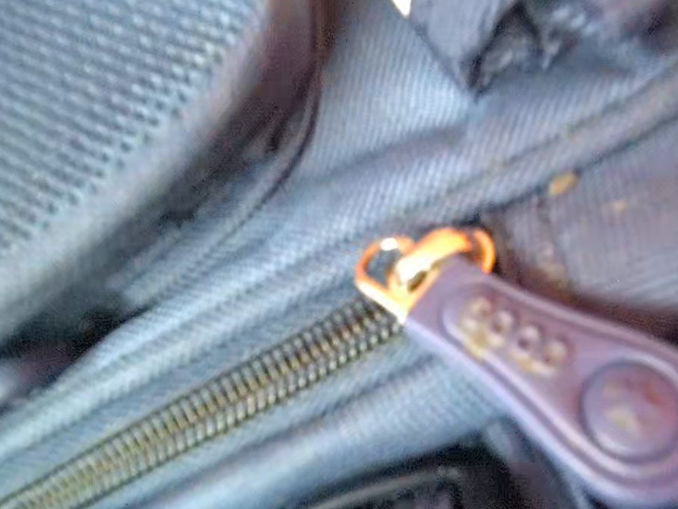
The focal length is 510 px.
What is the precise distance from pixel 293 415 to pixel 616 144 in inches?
2.46

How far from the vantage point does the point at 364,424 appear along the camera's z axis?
0.080 metres

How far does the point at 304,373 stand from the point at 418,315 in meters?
0.023

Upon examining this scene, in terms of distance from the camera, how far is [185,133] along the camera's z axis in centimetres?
7.0

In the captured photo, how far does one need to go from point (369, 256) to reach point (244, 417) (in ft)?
0.111

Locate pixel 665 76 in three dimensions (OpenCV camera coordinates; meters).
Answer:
(0.042, -0.021, 0.060)

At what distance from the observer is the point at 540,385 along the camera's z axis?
6.3 cm

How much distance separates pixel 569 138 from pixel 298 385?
5.4cm

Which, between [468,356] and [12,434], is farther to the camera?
[12,434]

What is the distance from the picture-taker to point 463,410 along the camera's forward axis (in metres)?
0.075

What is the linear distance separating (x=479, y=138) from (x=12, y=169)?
2.41 inches

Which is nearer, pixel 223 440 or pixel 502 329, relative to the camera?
pixel 502 329

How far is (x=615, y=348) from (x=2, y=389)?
0.087 meters

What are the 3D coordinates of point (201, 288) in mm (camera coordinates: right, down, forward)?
(-20, 5, 84)

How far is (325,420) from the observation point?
3.29 inches

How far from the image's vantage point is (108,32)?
0.076m

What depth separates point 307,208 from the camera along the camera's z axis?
0.261 feet

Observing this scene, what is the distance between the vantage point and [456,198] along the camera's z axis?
0.072 m

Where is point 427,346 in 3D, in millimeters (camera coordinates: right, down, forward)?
(13, 12, 70)

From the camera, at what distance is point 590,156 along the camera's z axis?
6.6 cm

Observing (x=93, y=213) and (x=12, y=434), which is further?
(x=12, y=434)
